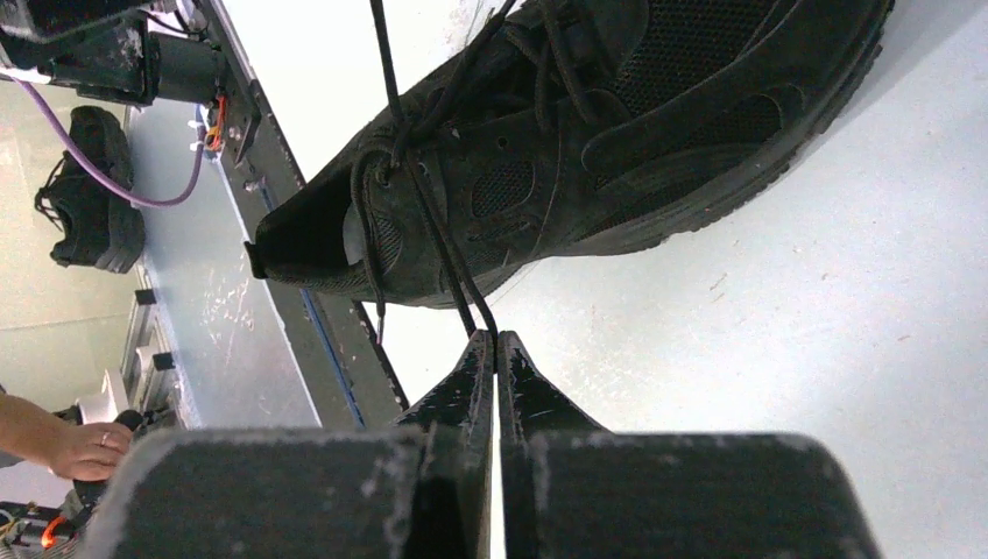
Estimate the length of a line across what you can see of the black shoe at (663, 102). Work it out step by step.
Actual size ≈ 25.5 cm
Edges: (267, 216), (877, 41)
Apparent size = √((877 − 267)² + (216 − 41)²) = 635 px
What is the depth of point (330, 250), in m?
0.266
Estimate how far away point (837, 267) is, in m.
0.180
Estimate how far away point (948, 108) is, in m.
0.156
